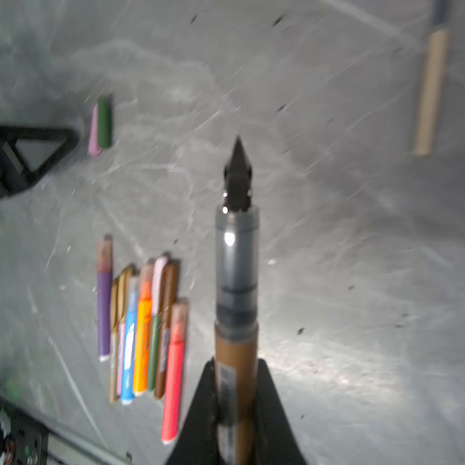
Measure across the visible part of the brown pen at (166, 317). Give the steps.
True span ≈ 14.0 cm
Edge pixels: (159, 399), (171, 260)
Span in pixels = √((171 − 159)² + (399 − 260)²) = 140 px
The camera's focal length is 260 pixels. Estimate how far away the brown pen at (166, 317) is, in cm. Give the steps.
Depth = focal length × true span / span in pixels = 260 × 14.0 / 140 = 26.0 cm
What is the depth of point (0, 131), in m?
0.256
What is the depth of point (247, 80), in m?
0.254
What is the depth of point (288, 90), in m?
0.237
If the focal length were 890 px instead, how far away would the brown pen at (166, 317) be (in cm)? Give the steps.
Depth = focal length × true span / span in pixels = 890 × 14.0 / 140 = 89.0 cm
